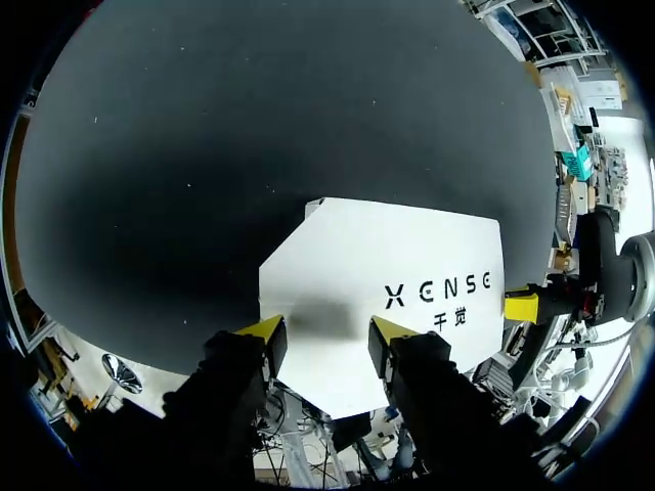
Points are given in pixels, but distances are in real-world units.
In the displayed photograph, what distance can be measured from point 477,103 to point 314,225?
282 mm

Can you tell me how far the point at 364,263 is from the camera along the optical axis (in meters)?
0.13

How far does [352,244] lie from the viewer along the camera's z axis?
5.27 inches

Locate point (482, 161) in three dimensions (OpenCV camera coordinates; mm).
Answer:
(193, -101, 209)

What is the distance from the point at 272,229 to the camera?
15.9 cm

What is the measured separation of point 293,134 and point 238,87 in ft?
0.21

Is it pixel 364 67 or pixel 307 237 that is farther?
pixel 364 67

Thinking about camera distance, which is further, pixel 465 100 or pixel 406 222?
pixel 465 100

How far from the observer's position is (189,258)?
0.470 ft

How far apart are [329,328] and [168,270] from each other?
0.441ft

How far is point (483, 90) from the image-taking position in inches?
7.80

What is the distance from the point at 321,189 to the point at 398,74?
0.15 meters

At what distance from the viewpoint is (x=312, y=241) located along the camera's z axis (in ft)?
0.42

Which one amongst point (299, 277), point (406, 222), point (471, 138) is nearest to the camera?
point (299, 277)

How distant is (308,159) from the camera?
15.7 cm

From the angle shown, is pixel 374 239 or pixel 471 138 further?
pixel 471 138

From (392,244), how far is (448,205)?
111mm

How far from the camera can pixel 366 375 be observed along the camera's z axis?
126mm

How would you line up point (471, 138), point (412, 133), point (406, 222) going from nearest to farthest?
point (406, 222) < point (412, 133) < point (471, 138)

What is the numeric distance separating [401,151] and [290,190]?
106 millimetres

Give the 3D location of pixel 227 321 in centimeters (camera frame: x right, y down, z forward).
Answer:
(-8.5, 6.8, 15.9)

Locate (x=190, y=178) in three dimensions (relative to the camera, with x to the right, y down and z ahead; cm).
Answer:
(-10.5, -4.7, 13.5)

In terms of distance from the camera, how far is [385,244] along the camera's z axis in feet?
0.46
